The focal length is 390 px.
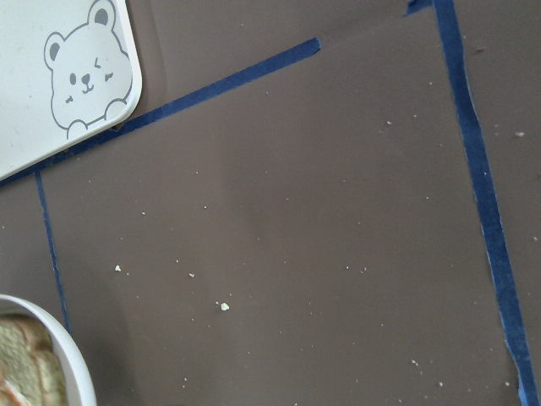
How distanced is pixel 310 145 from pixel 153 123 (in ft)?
0.466

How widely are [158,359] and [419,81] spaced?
30.1 cm

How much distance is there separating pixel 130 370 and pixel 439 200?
12.10 inches

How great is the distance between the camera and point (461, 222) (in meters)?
0.216

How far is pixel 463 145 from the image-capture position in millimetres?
213

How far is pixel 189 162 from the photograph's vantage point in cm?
30.7

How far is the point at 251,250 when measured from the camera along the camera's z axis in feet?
0.937

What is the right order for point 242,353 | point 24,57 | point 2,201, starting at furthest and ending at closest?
point 2,201
point 24,57
point 242,353

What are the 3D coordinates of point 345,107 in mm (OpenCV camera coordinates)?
(46, -58, 243)

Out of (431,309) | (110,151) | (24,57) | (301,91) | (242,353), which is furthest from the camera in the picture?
(24,57)

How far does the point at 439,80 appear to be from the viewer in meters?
0.216

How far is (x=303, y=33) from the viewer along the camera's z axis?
252 mm

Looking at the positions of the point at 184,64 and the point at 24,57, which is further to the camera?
the point at 24,57

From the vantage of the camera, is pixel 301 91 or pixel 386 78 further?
pixel 301 91

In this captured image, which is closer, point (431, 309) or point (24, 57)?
point (431, 309)

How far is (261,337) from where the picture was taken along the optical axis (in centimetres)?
28.8

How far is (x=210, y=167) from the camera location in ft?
0.977

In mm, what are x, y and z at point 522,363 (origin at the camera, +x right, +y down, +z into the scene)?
(134, 86, 207)

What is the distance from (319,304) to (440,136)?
0.427 feet

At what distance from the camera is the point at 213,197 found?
298mm

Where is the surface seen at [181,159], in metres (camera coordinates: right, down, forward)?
(-0.072, -0.034, 0.311)

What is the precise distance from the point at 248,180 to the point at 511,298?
0.576ft
